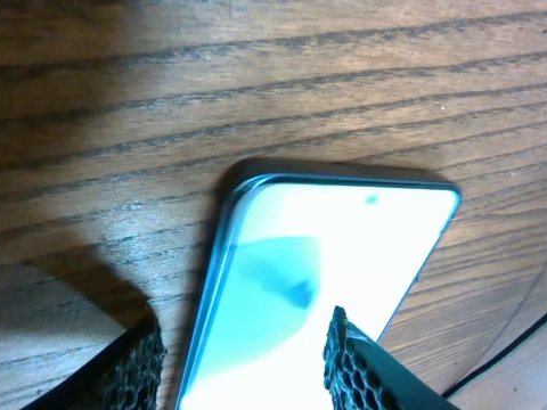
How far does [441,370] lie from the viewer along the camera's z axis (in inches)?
8.87

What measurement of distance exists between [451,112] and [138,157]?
0.085 m

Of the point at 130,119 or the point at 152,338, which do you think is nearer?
the point at 130,119

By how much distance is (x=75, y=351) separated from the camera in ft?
0.283

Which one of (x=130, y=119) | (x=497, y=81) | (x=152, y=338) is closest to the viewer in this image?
(x=130, y=119)

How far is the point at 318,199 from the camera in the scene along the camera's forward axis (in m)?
0.090

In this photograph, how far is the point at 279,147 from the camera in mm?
84

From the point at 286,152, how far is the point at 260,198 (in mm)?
13

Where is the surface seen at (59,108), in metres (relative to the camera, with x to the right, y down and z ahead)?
(-0.035, -0.016, 0.058)

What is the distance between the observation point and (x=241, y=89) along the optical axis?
72mm

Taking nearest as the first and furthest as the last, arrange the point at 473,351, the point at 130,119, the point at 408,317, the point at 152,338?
the point at 130,119, the point at 152,338, the point at 408,317, the point at 473,351

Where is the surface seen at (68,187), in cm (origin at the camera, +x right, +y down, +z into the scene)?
(-3.8, -0.3, 6.6)

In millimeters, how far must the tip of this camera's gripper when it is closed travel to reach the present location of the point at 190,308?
16

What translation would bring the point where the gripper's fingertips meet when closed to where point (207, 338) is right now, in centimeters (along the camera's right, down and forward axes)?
(-1.0, 0.3, 0.5)

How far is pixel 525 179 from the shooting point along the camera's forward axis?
0.147 m

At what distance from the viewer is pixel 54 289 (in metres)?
0.075

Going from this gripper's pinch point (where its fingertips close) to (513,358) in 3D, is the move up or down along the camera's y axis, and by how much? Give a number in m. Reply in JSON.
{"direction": "down", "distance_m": 0.081}

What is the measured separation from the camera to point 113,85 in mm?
61

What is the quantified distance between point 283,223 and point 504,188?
0.327ft

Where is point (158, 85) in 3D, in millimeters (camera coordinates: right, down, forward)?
(-20, -21, 64)

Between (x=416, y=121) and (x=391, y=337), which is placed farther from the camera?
(x=391, y=337)

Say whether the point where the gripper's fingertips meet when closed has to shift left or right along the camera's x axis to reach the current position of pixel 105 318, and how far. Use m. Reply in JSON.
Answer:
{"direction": "left", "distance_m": 0.033}

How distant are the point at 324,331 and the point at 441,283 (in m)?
0.067

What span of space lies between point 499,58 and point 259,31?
73 mm

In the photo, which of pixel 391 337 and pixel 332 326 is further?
pixel 391 337

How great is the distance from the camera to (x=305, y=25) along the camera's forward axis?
7.2 centimetres

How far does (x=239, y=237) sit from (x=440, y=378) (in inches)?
8.22
